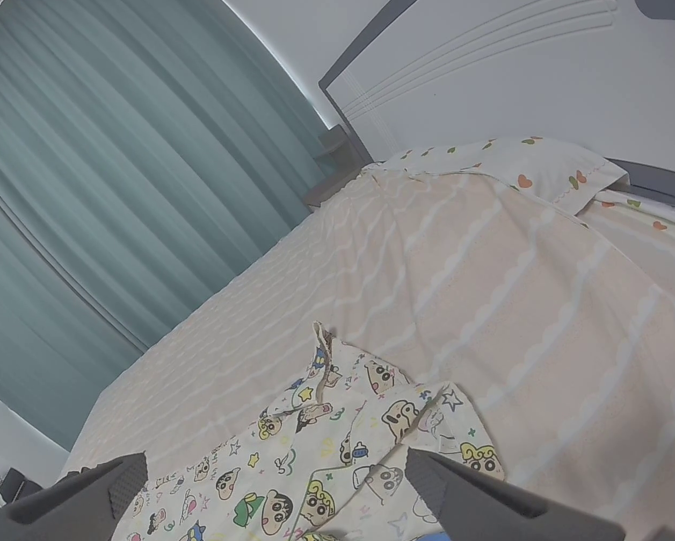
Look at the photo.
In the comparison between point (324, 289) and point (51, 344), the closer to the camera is point (324, 289).
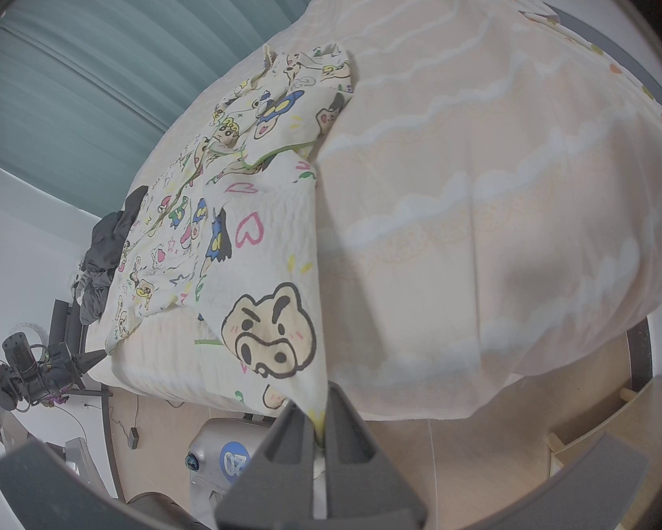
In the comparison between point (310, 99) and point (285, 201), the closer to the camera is point (285, 201).
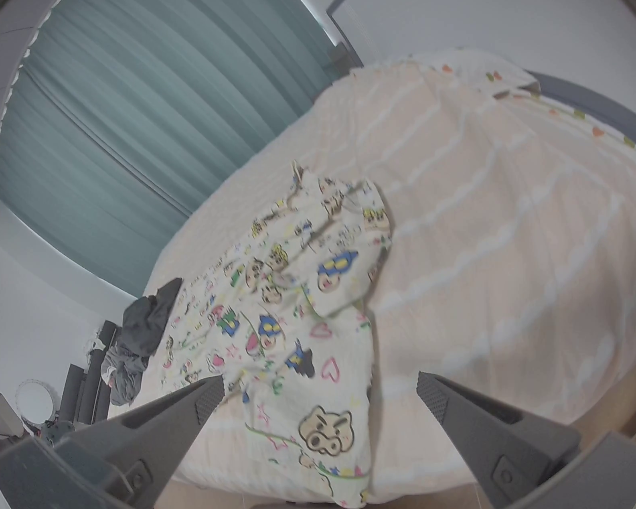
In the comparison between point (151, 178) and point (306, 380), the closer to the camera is point (306, 380).
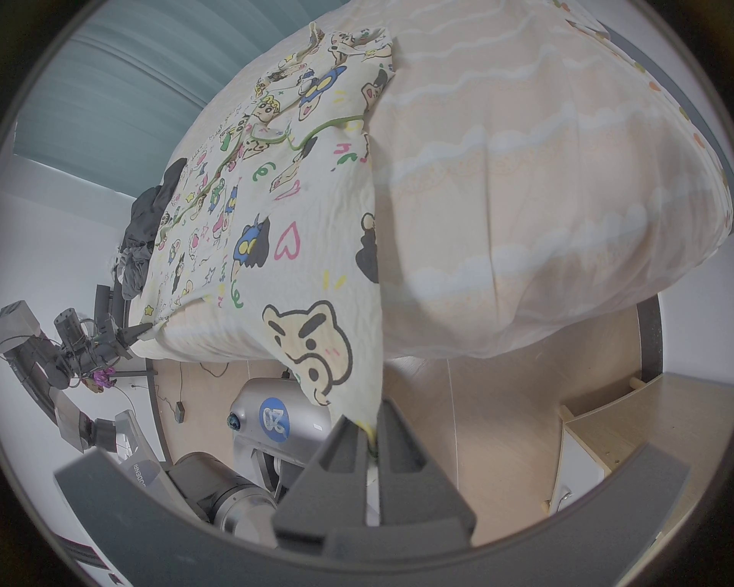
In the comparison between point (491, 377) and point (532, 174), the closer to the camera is point (532, 174).
